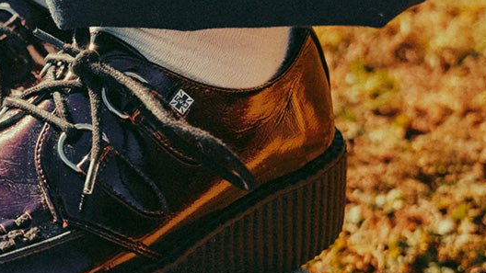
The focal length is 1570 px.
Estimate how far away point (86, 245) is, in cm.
69.1
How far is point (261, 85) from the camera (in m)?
0.724
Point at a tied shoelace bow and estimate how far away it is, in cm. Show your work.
Pixel: (93, 84)
Edge pixels: (42, 80), (255, 179)
Size in the image = sqrt((255 - 42)^2 + (179 - 80)^2) = 235 px
Physical size ≈ 10.5 cm
Depth = focal length * physical size / size in the image = 1570 * 10.5 / 235 = 70.1 cm
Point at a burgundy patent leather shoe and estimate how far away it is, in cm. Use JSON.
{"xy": [69, 236], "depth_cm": 68.9}
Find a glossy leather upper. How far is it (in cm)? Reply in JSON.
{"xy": [45, 210], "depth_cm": 69.1}
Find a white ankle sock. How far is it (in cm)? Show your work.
Pixel: (213, 53)
Edge pixels: (104, 30), (283, 59)
Size in the image = sqrt((283 - 104)^2 + (59 - 30)^2) = 181 px
Physical size ≈ 8.4 cm
Depth = focal length * physical size / size in the image = 1570 * 8.4 / 181 = 72.9 cm
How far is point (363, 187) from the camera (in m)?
0.950
